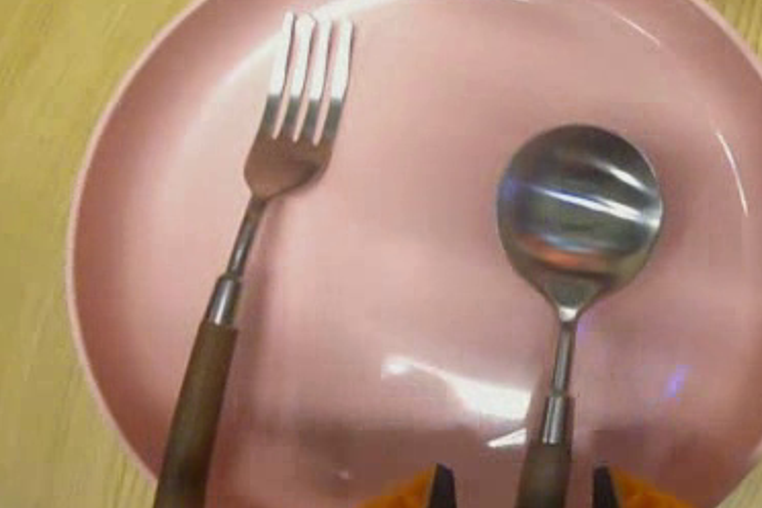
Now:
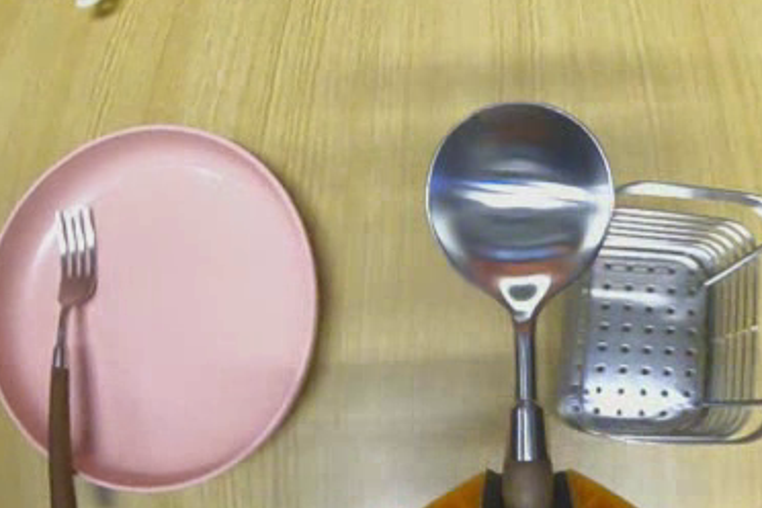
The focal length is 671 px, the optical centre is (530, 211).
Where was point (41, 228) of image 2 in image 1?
[251, 33]
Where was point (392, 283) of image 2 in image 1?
out of view
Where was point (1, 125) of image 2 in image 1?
out of view
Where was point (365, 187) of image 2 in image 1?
out of view
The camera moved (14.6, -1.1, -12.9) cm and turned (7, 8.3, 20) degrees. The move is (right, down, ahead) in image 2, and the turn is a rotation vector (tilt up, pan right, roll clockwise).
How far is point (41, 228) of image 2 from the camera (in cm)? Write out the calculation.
In image 1: (251, 33)
Lens distortion: too large to triangulate
Depth by eye ≈ 30.6 cm
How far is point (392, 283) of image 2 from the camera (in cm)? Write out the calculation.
In image 1: out of view, so can't triangulate
Depth by eye ≈ 32.6 cm
